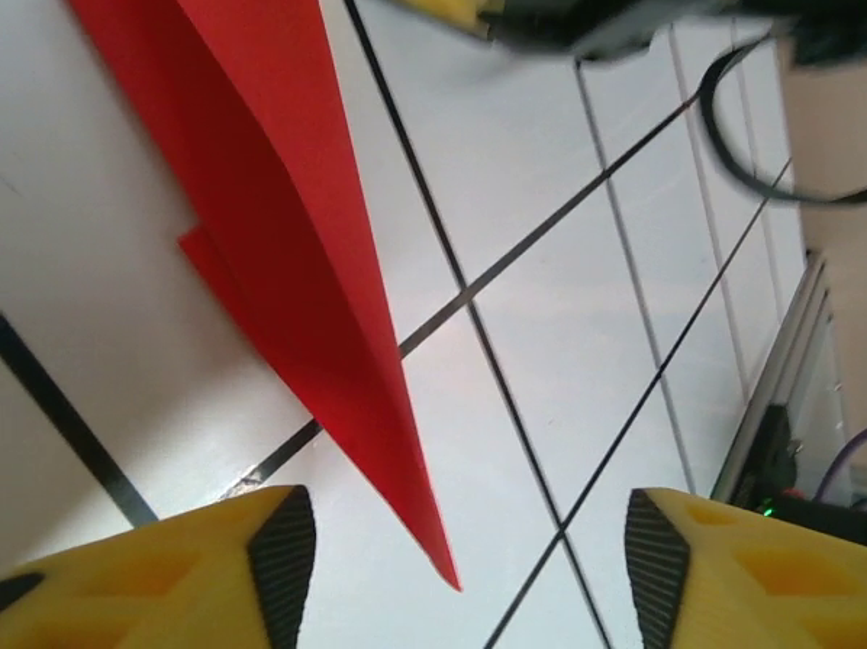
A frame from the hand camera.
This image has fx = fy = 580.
(1) Quick one: lateral offset from the jaws to the red paper seen at x=213, y=44?
Solution: 2 inches left
(2) Suppose you drive the end effector forward by 5 inches. Would you still come up short of the red paper seen at x=213, y=44?
Solution: Nope
(3) tell me up or down in the wrist image to point at the red paper seen at x=213, y=44
Solution: Up
